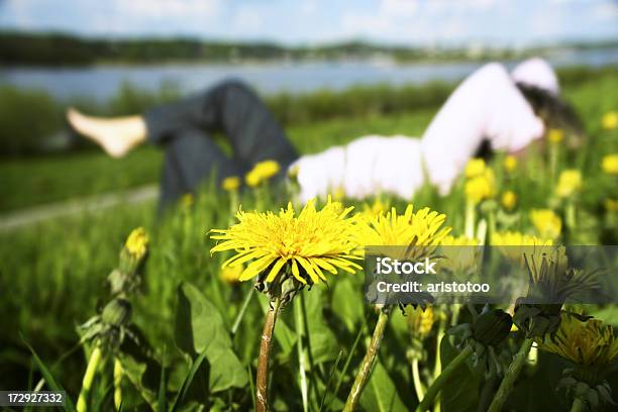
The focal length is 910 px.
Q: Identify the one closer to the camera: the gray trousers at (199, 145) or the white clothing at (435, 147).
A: Closer: the white clothing
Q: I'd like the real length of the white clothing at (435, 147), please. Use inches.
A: It measures roughly 28 in.
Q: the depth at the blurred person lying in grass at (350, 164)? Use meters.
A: Approximately 2.36 m.
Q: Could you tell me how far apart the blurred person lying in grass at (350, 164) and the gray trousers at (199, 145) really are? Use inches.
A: I get 21 in.
